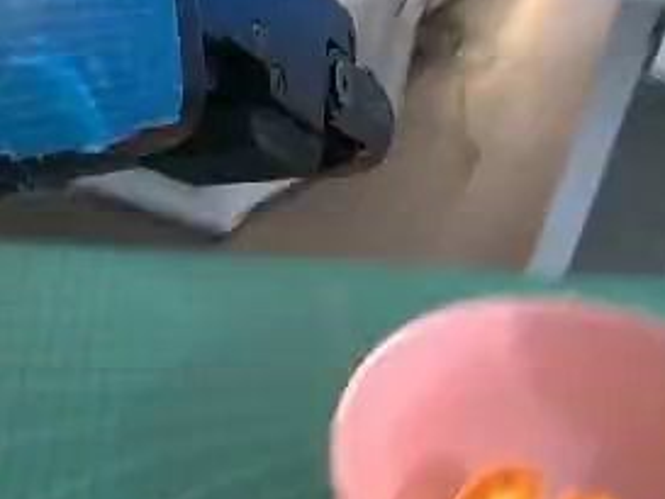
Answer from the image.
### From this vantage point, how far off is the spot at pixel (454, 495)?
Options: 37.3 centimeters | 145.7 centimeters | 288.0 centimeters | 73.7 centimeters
37.3 centimeters

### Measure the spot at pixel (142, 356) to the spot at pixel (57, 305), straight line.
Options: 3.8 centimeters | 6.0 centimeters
6.0 centimeters

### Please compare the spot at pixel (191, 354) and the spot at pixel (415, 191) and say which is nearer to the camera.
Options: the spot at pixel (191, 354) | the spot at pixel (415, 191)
the spot at pixel (191, 354)

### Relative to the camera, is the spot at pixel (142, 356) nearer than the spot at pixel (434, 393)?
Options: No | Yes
No

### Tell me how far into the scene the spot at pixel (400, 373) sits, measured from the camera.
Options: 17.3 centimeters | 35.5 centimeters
35.5 centimeters

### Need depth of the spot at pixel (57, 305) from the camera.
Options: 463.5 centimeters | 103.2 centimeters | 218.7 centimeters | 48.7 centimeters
48.7 centimeters

